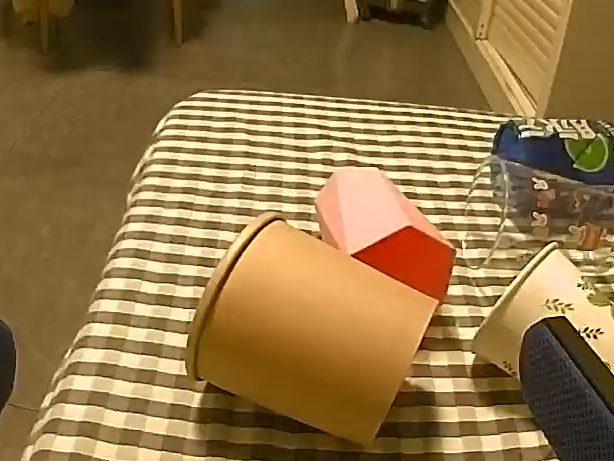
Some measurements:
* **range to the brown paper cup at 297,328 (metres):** 0.236
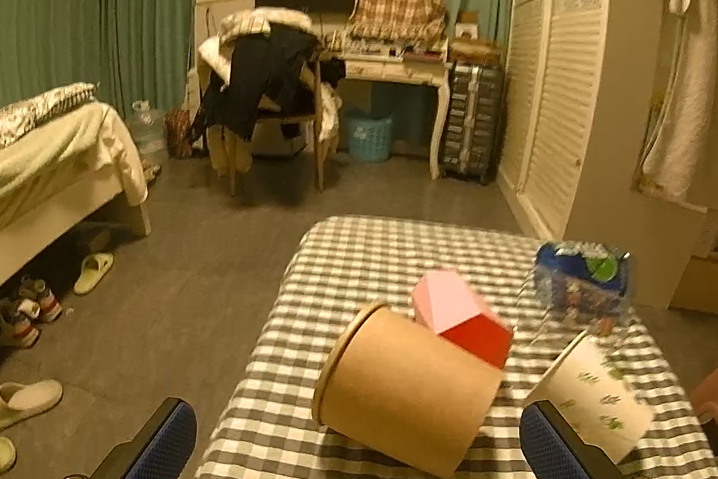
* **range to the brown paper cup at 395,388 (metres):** 0.198
